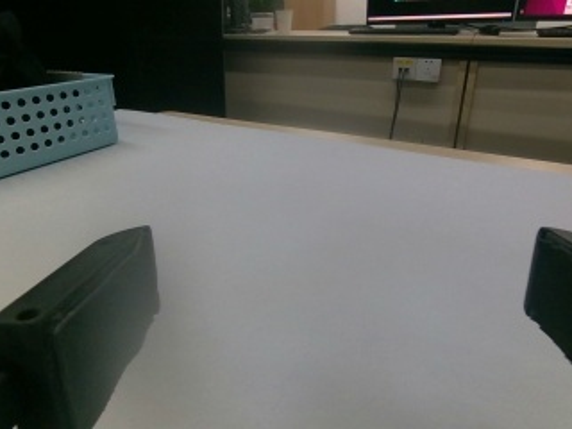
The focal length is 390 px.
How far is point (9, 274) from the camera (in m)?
0.253
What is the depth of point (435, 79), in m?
1.389
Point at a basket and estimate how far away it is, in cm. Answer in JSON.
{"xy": [15, 129], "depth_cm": 39.5}
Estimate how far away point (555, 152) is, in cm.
135.4
